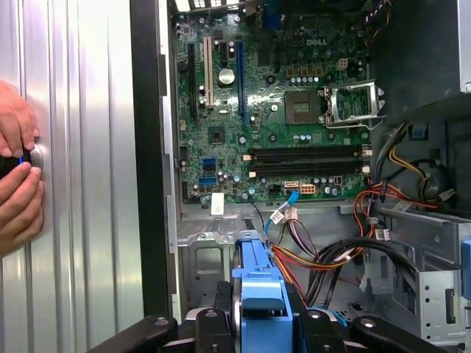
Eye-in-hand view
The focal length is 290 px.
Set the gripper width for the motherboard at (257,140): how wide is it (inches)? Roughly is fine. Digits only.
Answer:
8
